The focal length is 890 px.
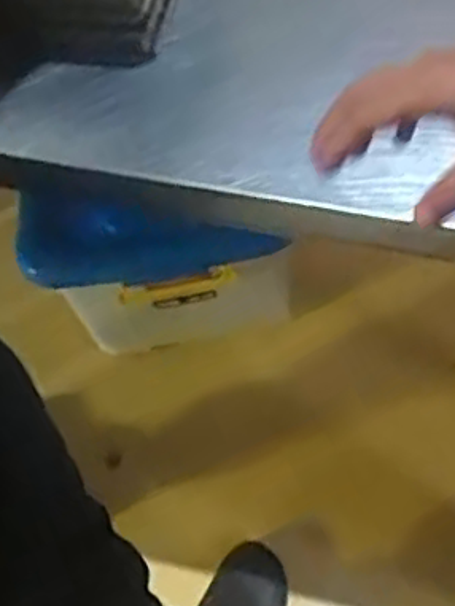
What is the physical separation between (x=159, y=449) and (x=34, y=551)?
67.5cm

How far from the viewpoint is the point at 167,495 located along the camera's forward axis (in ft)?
4.61

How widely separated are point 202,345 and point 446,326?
1.421ft

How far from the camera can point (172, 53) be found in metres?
0.72

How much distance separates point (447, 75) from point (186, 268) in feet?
2.89

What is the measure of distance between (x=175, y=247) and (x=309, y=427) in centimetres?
37.8

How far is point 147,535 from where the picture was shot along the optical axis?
1.37 m

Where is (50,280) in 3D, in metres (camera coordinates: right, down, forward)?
(-0.249, -0.033, 1.283)

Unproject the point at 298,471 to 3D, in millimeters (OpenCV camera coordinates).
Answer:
(111, 262, 1403)

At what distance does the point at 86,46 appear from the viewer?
0.72 m

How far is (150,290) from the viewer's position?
4.335ft

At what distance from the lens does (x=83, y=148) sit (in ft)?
2.23

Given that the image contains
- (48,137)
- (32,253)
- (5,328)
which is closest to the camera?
(48,137)

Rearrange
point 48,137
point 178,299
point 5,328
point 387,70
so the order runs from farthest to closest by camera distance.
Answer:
1. point 5,328
2. point 178,299
3. point 48,137
4. point 387,70

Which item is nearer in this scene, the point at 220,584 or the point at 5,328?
the point at 220,584

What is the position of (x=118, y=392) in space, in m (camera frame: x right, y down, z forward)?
(-0.189, 0.154, 1.591)

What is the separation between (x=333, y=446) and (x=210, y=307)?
1.041 ft

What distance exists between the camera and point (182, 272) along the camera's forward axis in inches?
51.26

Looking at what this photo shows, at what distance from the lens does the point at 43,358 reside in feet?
5.17

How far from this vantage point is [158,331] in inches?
60.13

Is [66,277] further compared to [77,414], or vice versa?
[77,414]

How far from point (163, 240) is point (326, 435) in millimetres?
421
